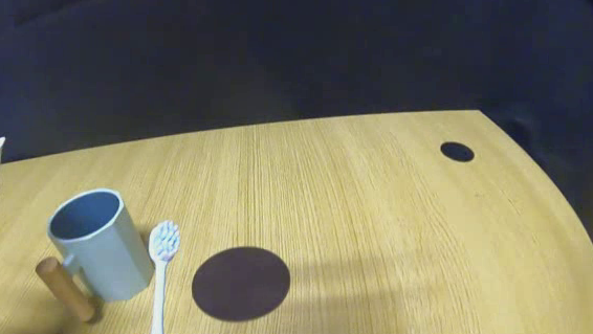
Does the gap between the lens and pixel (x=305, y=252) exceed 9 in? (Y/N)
Y
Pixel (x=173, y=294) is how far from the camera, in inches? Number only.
10.9
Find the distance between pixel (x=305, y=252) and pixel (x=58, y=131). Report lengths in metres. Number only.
0.509
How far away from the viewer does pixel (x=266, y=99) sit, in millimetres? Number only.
525
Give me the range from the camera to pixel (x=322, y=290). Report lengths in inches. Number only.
11.3
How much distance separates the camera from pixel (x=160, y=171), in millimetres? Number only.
459
